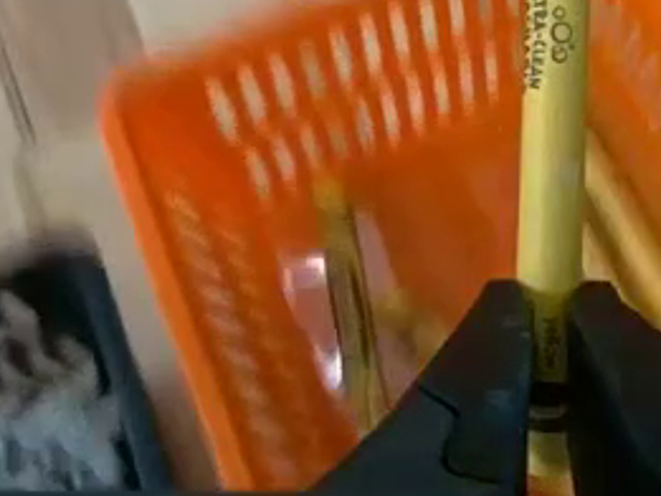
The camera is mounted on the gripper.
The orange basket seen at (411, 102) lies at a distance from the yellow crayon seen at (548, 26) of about 102 mm.
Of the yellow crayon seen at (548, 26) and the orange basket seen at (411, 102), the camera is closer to the yellow crayon.
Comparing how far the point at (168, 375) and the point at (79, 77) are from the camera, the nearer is the point at (168, 375).
